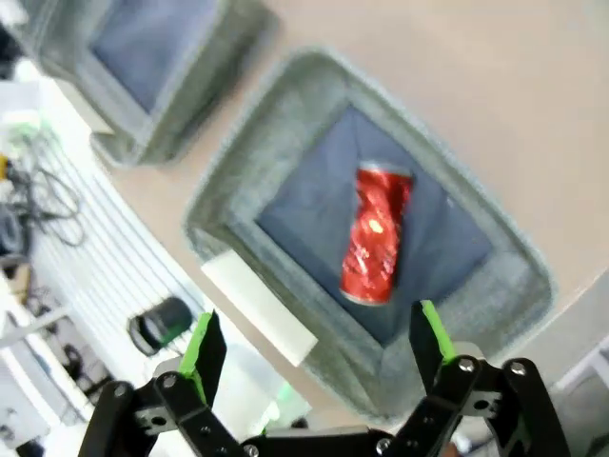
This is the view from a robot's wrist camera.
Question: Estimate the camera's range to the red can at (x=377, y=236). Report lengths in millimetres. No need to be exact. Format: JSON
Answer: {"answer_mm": 312}

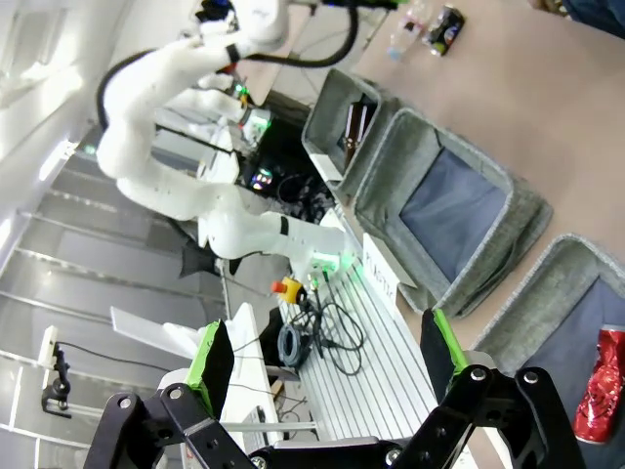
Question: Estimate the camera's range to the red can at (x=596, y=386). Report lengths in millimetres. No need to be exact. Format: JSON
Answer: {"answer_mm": 270}

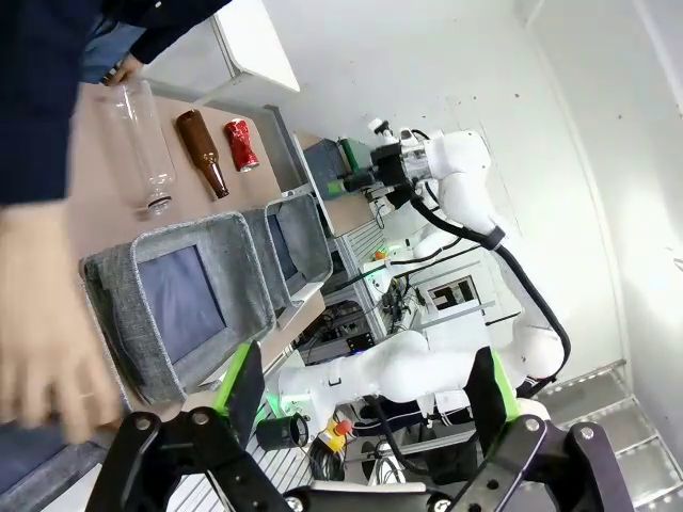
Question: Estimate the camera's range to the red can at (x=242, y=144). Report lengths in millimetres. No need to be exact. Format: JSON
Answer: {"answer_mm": 890}

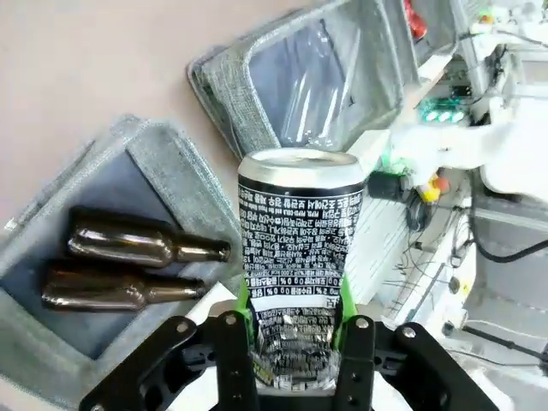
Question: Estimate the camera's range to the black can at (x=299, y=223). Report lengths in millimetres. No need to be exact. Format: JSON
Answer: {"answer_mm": 103}

